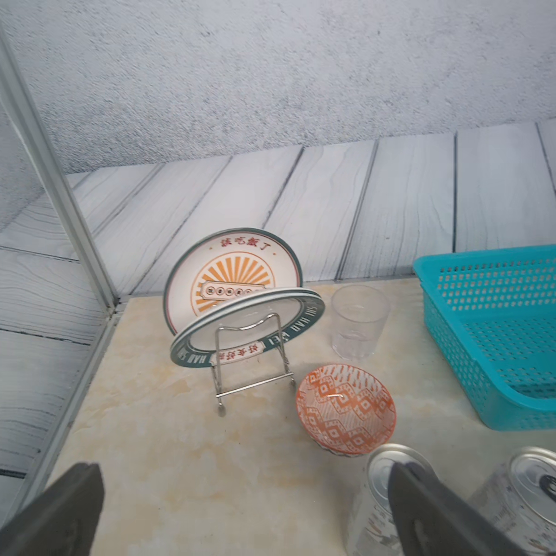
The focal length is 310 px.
Shift the hand to face the white can seen at (x=371, y=531): how much over and up or down? Roughly is fine.
Right 11cm; down 18cm.
Is 16cm more than the distance from the fingertips to the patterned orange bowl seen at (x=343, y=402)? (yes/no)
No.
Is the gripper going to be short of the white can seen at (x=371, y=531) even after moving 4cm in the direction it points? (yes/no)
Yes.
